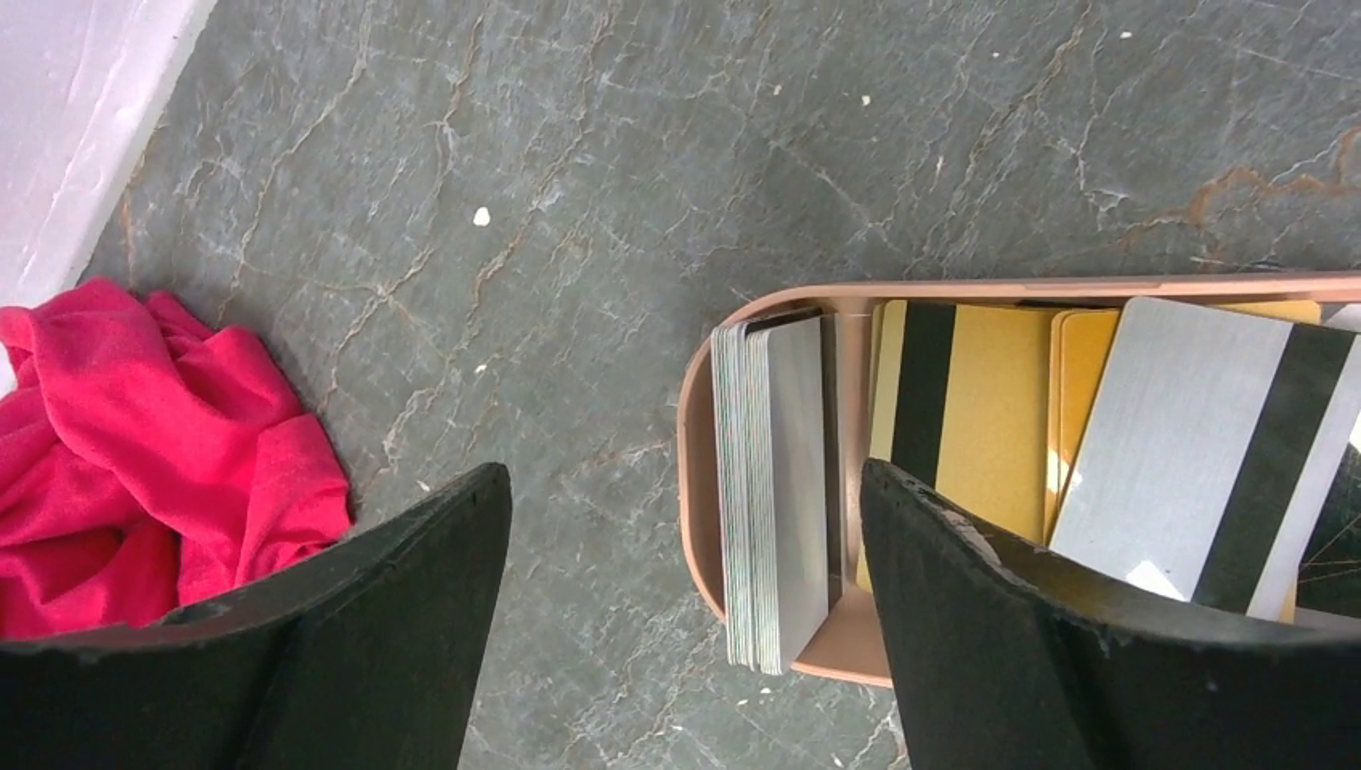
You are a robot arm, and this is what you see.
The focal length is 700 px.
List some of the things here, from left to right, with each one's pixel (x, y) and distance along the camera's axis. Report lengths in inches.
1. red cloth: [154, 461], 10.7 in
2. silver card: [790, 534], 6.7 in
3. gold card: [960, 405], 7.1 in
4. gold card: [1080, 342], 6.4 in
5. silver card: [1214, 441], 6.3 in

